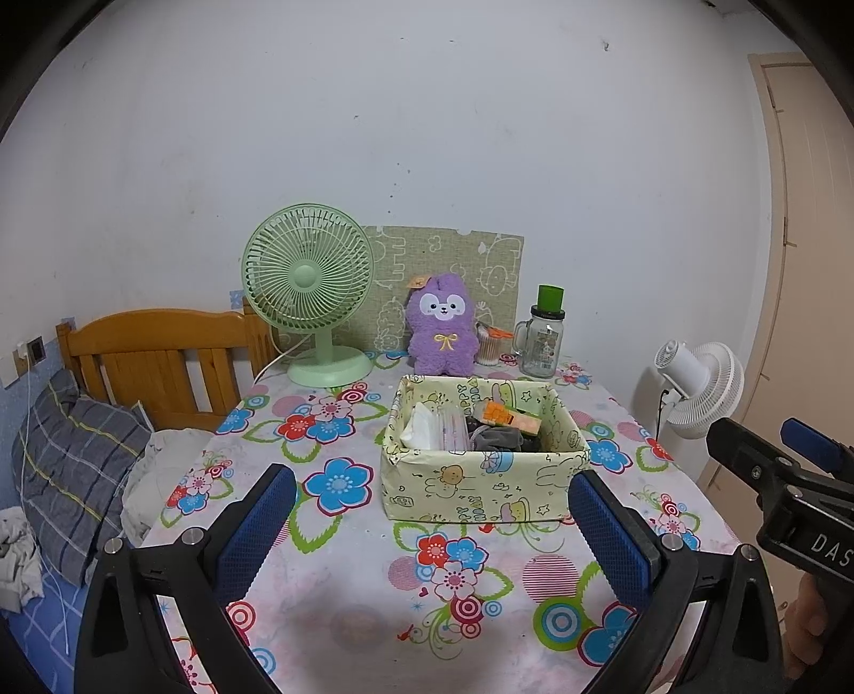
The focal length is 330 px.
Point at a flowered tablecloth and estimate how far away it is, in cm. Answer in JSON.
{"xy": [369, 598], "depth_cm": 23.0}
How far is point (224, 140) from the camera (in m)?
0.503
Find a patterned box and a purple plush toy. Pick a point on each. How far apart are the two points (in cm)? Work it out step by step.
Patterned box: at (475, 491), depth ~ 28.8 cm
Purple plush toy: at (442, 326), depth ~ 62.5 cm
Gap in the image plane ~ 20.0 cm
Depth gap = 62.5 - 28.8 = 33.7 cm
Straight-line distance = sqrt(gap in the image plane**2 + depth gap**2) = sqrt(20.0**2 + 33.7**2) = 39.2 cm
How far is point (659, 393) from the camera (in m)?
0.886
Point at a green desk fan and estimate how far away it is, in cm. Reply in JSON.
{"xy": [310, 299], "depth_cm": 47.5}
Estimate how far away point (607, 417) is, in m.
0.519
